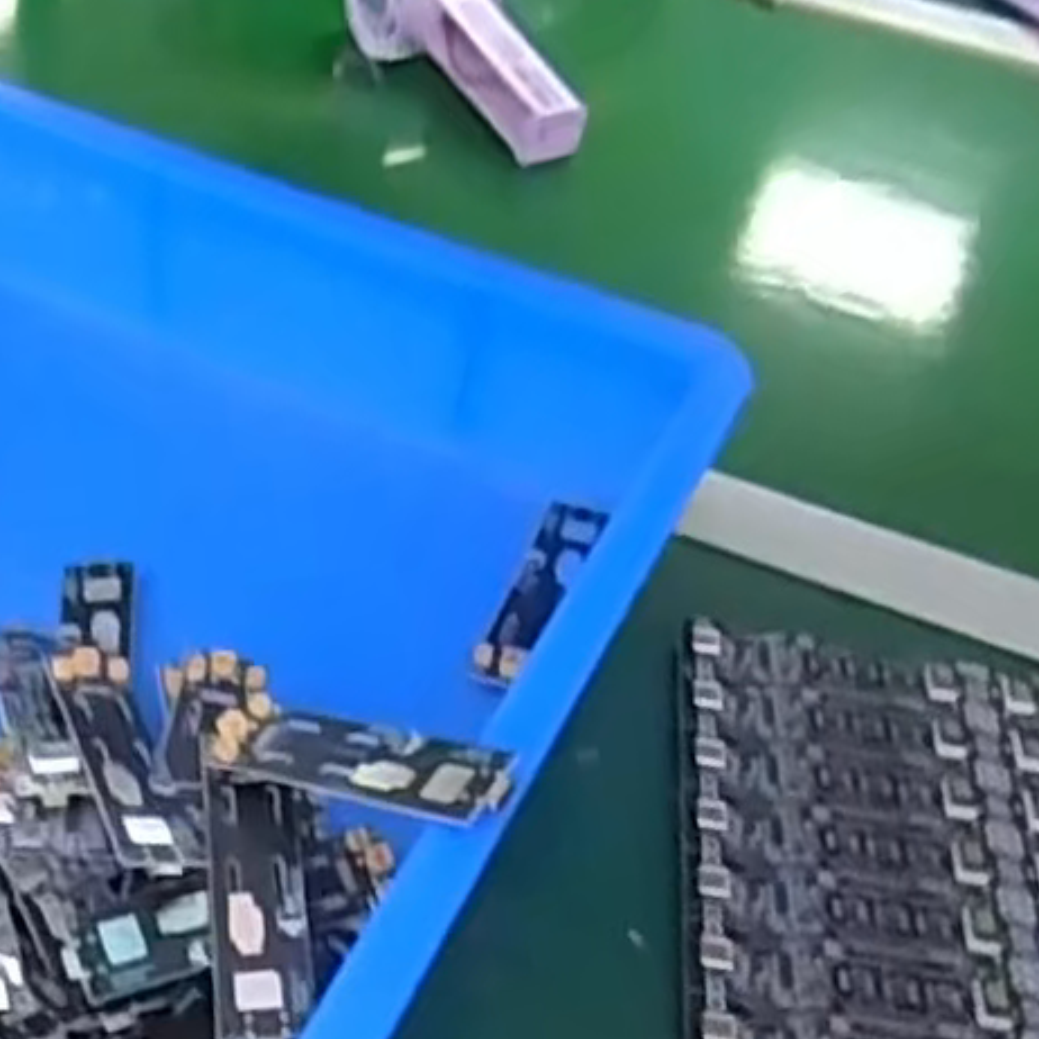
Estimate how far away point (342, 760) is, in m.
0.37
